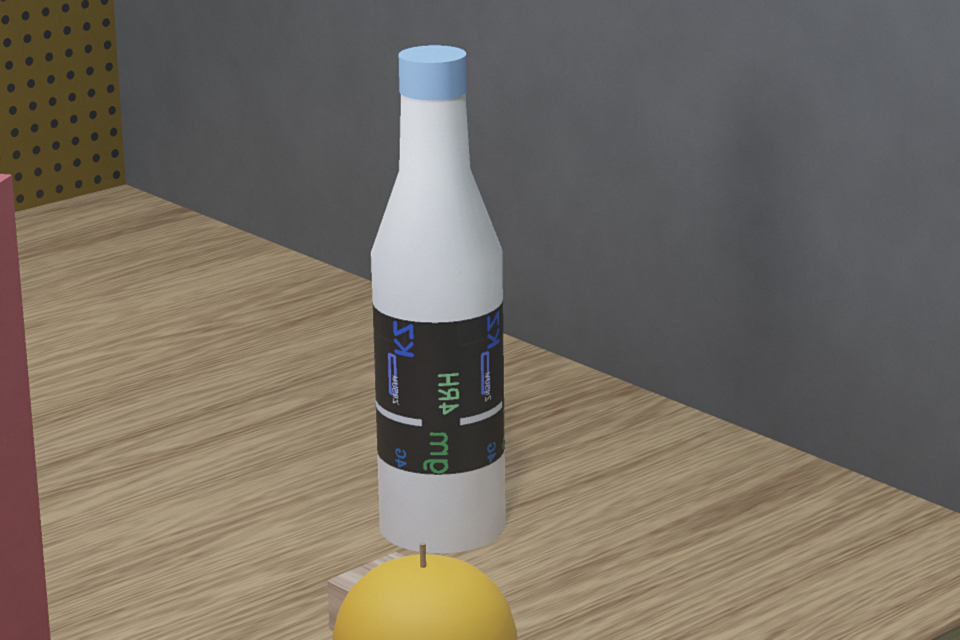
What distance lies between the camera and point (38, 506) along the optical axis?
1.044 metres

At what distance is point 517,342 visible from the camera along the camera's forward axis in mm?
1421

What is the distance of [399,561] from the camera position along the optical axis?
101.1cm

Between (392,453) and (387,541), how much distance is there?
0.155ft

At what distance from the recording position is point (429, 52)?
3.670 ft

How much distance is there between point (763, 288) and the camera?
126.6 centimetres

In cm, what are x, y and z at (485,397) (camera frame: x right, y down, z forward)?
(0.3, 3.6, 115.2)

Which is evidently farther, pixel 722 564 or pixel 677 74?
pixel 677 74

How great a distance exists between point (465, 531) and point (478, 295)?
115mm

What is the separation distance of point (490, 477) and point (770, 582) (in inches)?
5.44

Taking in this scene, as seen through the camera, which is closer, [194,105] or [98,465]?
[98,465]

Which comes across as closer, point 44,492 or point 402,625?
point 402,625

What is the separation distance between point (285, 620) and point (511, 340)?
0.353 m

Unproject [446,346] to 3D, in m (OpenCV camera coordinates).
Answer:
(-0.015, 0.012, 1.133)

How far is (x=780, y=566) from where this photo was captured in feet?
3.780

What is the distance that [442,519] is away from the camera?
116.4 cm

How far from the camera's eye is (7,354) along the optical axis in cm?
100.4
